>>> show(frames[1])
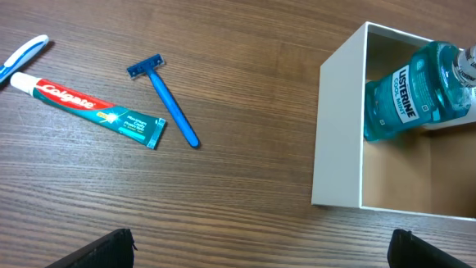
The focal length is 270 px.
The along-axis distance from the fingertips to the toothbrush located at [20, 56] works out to 0.209 meters.
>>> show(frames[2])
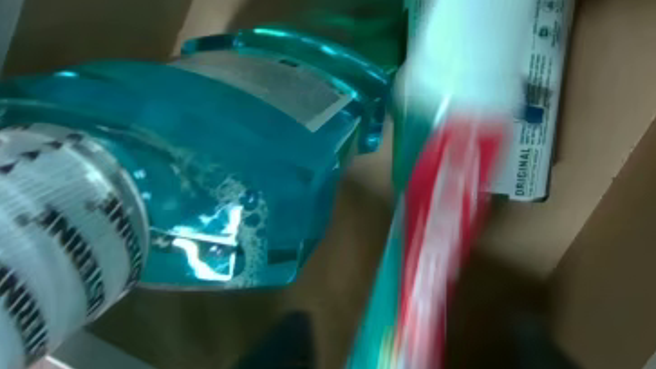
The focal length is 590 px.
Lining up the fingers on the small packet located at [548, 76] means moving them 0.046 meters right and 0.002 meters up.
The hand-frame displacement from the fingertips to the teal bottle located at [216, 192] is 0.034 meters left, 0.017 meters up and 0.017 meters forward.
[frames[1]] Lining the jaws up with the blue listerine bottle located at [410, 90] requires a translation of 0.145 meters right and 0.009 meters up.
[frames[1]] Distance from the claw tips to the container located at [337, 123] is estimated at 0.215 meters.
